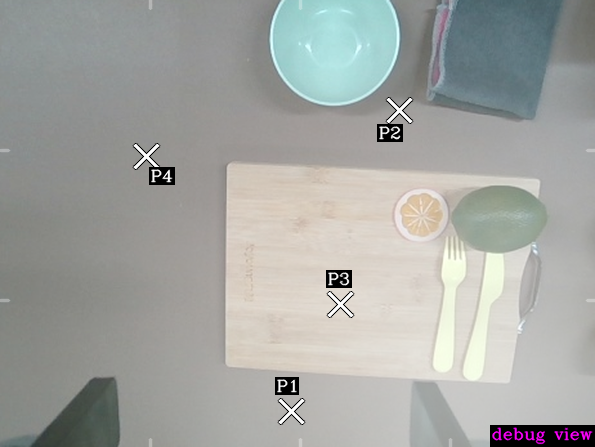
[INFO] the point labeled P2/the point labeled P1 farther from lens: the point labeled P1
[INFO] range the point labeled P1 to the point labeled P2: 37.3 cm
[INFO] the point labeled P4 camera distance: 54.4 cm
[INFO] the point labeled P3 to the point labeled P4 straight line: 26.9 cm
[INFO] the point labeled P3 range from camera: 55.8 cm
